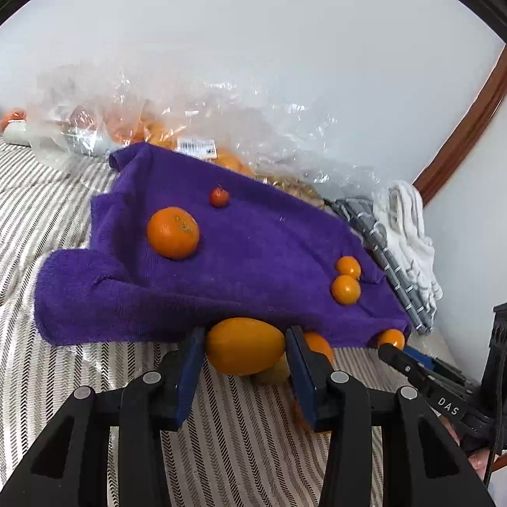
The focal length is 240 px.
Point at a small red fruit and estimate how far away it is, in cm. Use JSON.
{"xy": [219, 197], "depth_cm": 25.7}
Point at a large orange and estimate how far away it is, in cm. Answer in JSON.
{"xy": [171, 227], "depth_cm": 16.2}
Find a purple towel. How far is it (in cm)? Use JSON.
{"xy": [265, 257], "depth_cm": 24.5}
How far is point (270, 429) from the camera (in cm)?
12.9
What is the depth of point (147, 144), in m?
0.221
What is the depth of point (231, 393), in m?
0.136
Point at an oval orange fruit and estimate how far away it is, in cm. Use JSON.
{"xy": [347, 265], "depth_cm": 28.9}
